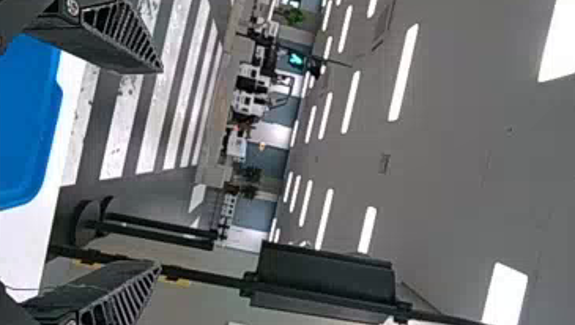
- closest between the spot at pixel 181,46 and the spot at pixel 222,114: The spot at pixel 181,46.
- the spot at pixel 364,138 behind the spot at pixel 435,223 (depth): 2.4 metres.
- depth to the spot at pixel 504,76: 2.5 metres.
- camera-to-spot at pixel 202,19 distance: 4.1 metres.
